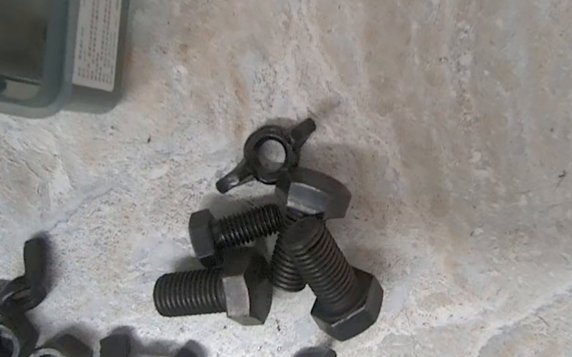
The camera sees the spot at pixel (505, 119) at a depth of 181 millimetres.
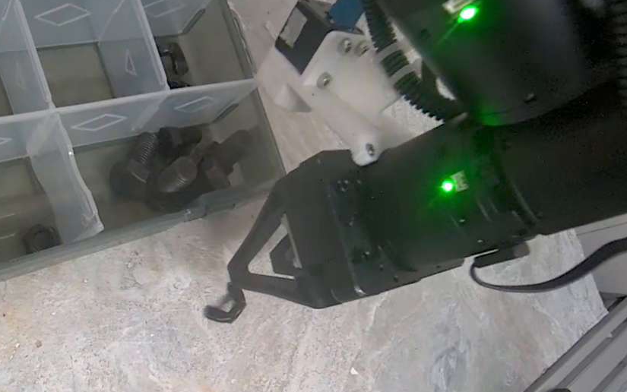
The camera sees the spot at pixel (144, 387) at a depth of 285 millimetres.
